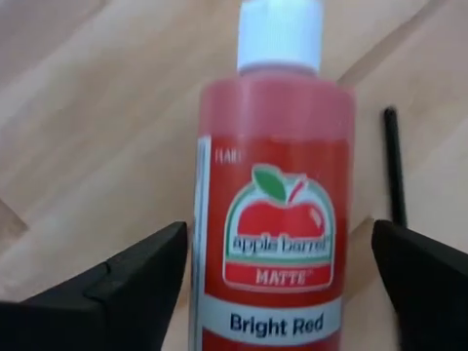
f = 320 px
Please determine whether the cap @ (281,25) is within 0.028m of the gripper's fingertips in straight-line distance. Answer yes or no. No.
Relative to the cap @ (281,25), where is the red squeeze bottle @ (276,113) along the camera's left/right, up/down and forward/back axes? Left 0.00m / down 0.03m / back 0.01m.
